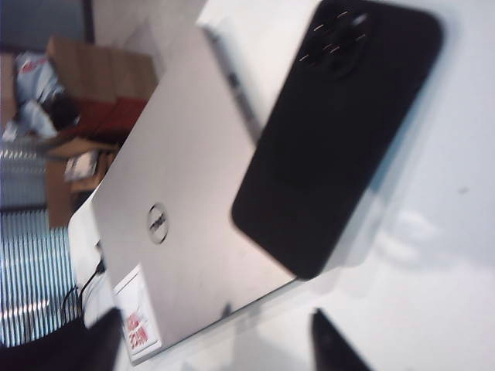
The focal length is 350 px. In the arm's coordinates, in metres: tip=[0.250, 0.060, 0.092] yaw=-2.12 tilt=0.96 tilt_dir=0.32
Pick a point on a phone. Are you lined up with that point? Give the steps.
Phone: at (341, 131)
Going straight down, the gripper lands at: (429, 259)
Offset right in the picture ≈ -0.042 m
Offset up in the picture ≈ 0.070 m
Picture right, in the arm's axes = (cos(yaw), sin(yaw)) = (cos(-2.12), sin(-2.12)) = (-0.522, -0.853)
Picture up, in the arm's axes = (-sin(yaw), cos(yaw)) = (0.853, -0.522)
Move = offset right × picture right + offset up × picture up = -0.042 × (-0.522, -0.853) + 0.070 × (0.853, -0.522) = (0.082, -0.001) m
Target = tip + move = (0.250, 0.060) + (0.082, -0.001) = (0.332, 0.059) m
Length of the move = √(0.082² + (-0.001)²) = 0.082 m
Lined up (within 0.02 m)? 0.082 ≥ 0.02, so no
